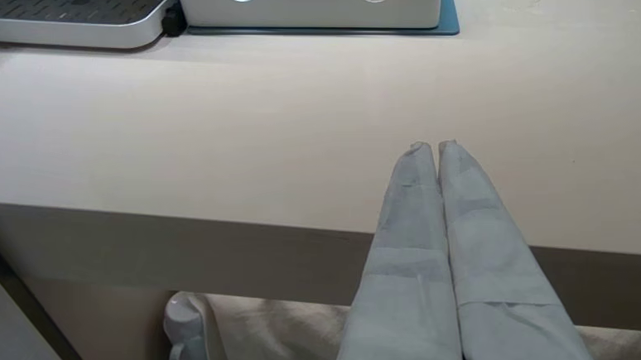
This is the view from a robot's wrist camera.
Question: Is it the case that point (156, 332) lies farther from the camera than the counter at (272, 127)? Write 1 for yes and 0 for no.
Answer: 1

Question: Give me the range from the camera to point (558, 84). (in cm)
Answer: Depth: 49.9cm.

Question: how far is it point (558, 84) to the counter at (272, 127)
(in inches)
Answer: About 10.8in apart.

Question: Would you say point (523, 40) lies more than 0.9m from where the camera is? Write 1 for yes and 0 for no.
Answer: 0

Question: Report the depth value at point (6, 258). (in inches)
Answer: 19.9in or so.

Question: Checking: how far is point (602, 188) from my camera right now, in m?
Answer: 0.389m or so.

